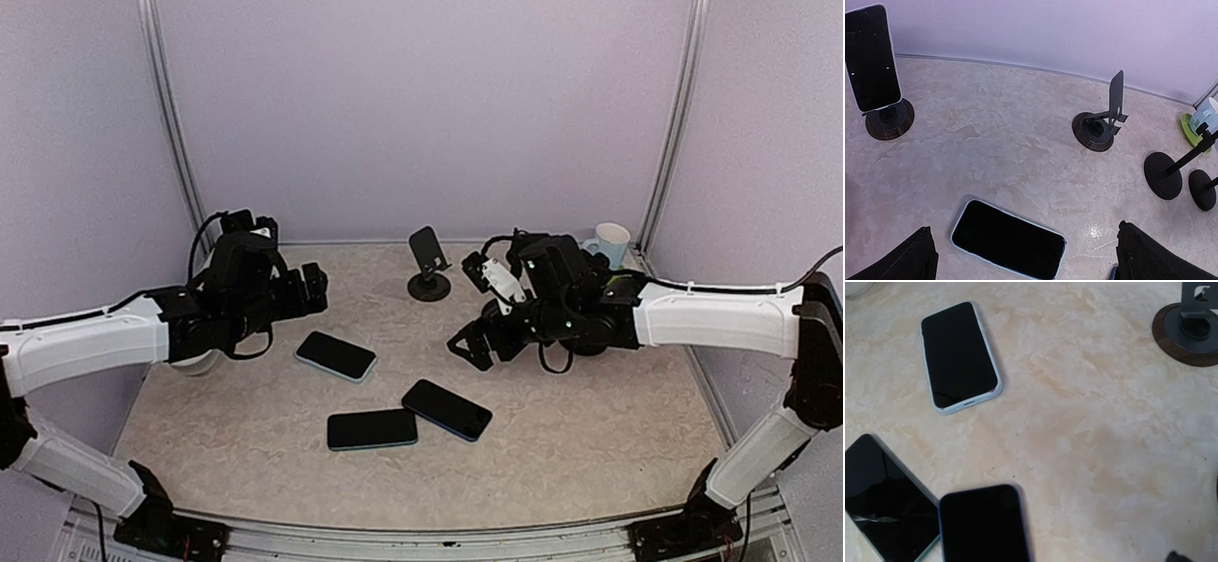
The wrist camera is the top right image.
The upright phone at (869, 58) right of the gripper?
no
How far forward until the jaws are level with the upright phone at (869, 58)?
about 0.189 meters
